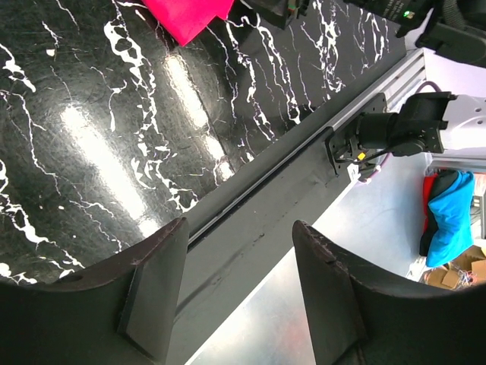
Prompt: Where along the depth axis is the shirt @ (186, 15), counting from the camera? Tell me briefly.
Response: 29 cm from the camera.

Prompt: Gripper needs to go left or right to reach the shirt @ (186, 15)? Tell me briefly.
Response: Left, that's it.

